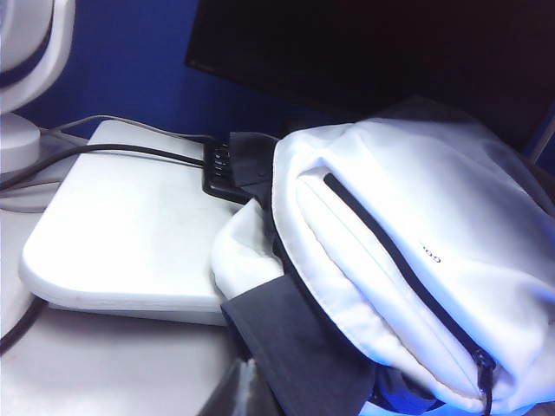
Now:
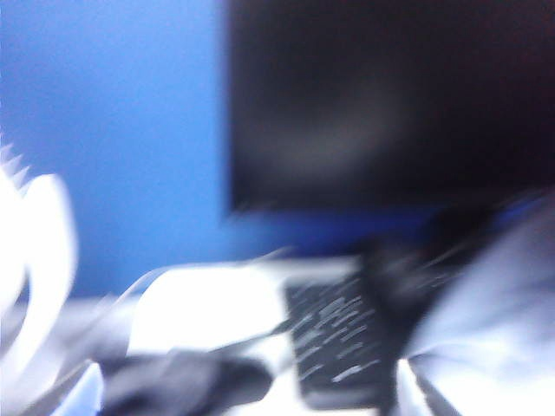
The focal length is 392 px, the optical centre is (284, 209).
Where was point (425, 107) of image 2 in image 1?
[340, 31]
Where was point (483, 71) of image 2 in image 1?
[378, 21]
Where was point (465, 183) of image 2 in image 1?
[354, 99]
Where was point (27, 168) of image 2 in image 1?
out of view
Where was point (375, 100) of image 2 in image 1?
[312, 13]
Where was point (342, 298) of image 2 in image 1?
hidden
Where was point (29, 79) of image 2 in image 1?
out of view
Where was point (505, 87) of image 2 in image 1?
[389, 37]
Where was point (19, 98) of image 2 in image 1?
out of view
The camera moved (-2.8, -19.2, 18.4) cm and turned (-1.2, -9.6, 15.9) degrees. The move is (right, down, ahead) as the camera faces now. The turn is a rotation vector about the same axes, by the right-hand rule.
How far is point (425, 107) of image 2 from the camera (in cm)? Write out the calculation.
Match in image 1: (340, 31)
Lens distortion: small
Corrected for the turn = (340, 31) rotated by (1.2, 9.6, -15.9) degrees = (354, -2)
Parallax in y = -2 − 107 = -109 px
Pixels from centre = -2 − 209 = -211 px
Depth = (focal length × move down − pixels from centre × move ahead) ÷ parallax = (392 × (-19.2) − (-211) × 18.4) ÷ (-109) = (-7526.4 − (-3882.4)) ÷ (-109) = -3644 ÷ (-109) = 33.4 cm
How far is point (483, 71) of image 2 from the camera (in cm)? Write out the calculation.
Match in image 1: (378, 21)
Lens distortion: small
Corrected for the turn = (378, 21) rotated by (1.2, 9.6, -15.9) degrees = (391, -27)
Parallax in y = -27 − 71 = -98 px
Pixels from centre = -27 − 209 = -236 px
Depth = (focal length × move down − pixels from centre × move ahead) ÷ parallax = (392 × (-19.2) − (-236) × 18.4) ÷ (-98) = (-7526.4 − (-4342.4)) ÷ (-98) = -3184 ÷ (-98) = 32.5 cm
